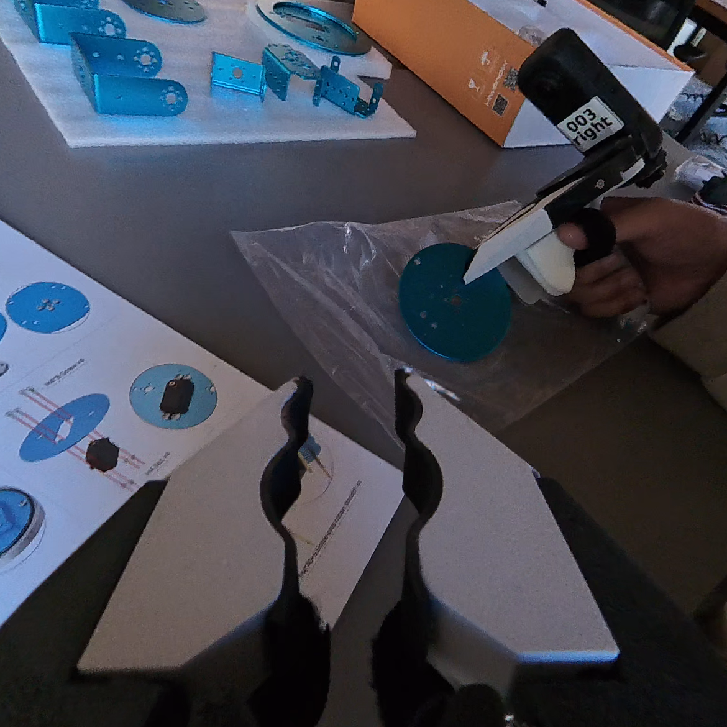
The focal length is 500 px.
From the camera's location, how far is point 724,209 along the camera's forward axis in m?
0.615

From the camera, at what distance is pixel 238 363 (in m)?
0.269

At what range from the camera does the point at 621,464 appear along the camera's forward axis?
307mm

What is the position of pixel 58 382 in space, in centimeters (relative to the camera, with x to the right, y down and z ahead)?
(-14.0, 1.1, 22.9)

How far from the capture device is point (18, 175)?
12.43 inches

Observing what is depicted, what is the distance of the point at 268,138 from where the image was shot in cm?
43.1

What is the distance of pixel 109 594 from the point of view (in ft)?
0.223

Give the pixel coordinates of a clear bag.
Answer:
(343, 283)

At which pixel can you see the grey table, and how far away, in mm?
[150,192], 343 mm

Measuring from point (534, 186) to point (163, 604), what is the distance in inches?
21.79

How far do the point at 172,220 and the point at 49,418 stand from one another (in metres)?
0.161

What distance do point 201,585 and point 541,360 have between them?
32.0 cm

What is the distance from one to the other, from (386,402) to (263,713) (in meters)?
0.163

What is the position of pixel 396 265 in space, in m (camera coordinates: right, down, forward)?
(0.024, -0.067, 0.372)

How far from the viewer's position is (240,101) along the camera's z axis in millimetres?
452

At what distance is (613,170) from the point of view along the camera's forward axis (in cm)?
33.7
